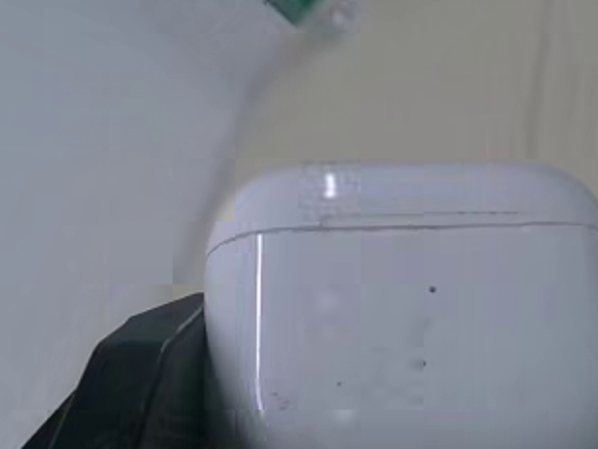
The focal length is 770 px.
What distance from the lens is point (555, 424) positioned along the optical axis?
0.261 feet

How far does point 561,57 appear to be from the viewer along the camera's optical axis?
0.379 m

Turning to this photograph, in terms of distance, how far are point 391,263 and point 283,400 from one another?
20mm

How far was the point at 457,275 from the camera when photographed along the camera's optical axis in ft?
0.285

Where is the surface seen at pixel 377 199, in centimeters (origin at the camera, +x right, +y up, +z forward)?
(0.9, 0.3, 9.2)

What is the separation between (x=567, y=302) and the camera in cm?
8.6

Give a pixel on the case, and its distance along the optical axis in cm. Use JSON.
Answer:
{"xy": [420, 342], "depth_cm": 8.3}

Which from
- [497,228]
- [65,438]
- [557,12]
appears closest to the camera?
[65,438]

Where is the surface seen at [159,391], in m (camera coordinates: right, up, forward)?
(-0.013, -0.016, 0.073)

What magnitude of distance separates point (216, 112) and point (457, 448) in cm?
79.5

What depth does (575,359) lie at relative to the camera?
83 mm

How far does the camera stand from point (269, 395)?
0.268ft

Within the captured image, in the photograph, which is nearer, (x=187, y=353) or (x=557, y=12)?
(x=187, y=353)

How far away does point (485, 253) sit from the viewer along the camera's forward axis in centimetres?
8.8

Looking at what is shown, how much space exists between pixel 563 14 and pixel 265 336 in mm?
371

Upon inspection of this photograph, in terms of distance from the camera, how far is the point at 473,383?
8.1 cm

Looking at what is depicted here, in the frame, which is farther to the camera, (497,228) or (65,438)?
(497,228)
